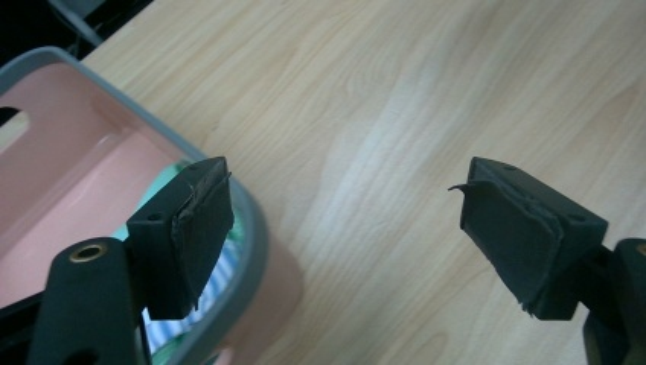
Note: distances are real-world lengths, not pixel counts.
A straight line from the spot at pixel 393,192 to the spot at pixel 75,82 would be 26.2 centimeters long.
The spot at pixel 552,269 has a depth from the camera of 6.8 centimeters.
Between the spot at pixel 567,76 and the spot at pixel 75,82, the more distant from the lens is the spot at pixel 75,82.
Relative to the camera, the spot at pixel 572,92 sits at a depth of 21.3 centimeters.
